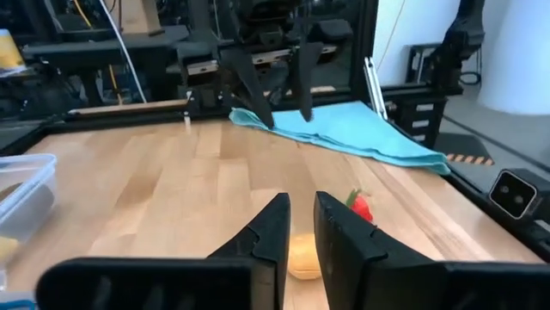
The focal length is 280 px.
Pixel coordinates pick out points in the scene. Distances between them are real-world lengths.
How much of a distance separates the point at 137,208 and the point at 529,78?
11.134ft

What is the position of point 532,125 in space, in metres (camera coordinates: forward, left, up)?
(2.436, -2.255, 0.286)

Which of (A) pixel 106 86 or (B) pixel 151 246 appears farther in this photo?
(A) pixel 106 86

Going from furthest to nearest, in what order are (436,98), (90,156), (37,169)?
(436,98)
(90,156)
(37,169)

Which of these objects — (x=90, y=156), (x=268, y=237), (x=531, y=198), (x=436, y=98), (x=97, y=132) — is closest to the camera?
(x=268, y=237)

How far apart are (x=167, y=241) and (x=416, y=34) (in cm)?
330.9

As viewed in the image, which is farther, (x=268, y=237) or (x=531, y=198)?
(x=531, y=198)

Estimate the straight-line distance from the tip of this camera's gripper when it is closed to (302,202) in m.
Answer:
0.260

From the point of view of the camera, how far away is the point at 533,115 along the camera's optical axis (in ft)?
8.478

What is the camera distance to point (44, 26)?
866mm

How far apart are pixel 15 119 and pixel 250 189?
150.81 inches

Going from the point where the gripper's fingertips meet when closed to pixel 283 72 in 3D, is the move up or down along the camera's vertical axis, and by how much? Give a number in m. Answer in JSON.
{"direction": "up", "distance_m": 0.115}

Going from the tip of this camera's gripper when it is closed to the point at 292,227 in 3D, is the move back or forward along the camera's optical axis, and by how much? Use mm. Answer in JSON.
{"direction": "forward", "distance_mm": 216}

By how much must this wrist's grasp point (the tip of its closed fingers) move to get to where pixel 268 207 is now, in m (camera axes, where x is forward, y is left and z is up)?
(-0.020, 0.013, 0.003)

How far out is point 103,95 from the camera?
2.031 meters

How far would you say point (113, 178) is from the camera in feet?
1.433

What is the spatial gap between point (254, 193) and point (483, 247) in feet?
0.885

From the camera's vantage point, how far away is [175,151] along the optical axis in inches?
20.15

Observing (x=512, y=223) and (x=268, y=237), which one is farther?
(x=512, y=223)

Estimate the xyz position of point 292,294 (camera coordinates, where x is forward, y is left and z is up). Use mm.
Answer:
(251, -14, -123)

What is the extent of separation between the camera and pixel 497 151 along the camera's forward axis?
2.071 m

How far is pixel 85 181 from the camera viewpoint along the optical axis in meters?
0.435

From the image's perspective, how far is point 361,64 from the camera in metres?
0.635

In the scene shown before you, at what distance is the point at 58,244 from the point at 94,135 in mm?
343

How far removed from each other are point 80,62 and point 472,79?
3.593 metres

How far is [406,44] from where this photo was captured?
292.2cm

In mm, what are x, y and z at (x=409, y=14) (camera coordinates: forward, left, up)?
(2772, -1327, 1441)
